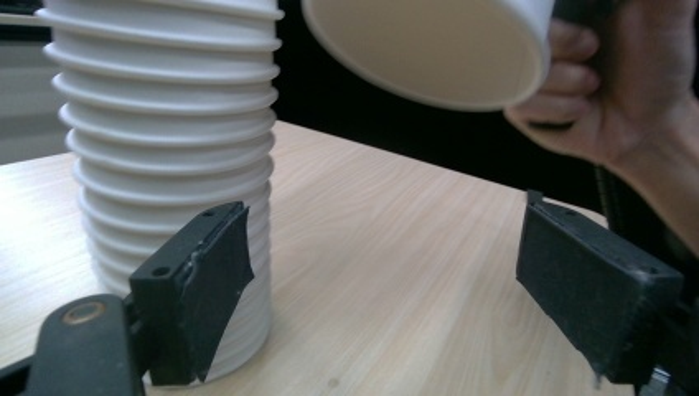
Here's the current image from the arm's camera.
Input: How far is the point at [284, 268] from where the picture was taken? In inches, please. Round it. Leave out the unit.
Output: 11
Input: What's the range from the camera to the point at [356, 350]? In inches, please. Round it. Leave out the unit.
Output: 9
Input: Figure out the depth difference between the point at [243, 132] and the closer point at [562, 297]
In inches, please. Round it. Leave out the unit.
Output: 3
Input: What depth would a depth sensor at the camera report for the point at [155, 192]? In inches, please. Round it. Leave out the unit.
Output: 6
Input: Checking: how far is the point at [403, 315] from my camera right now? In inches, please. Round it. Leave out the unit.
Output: 10
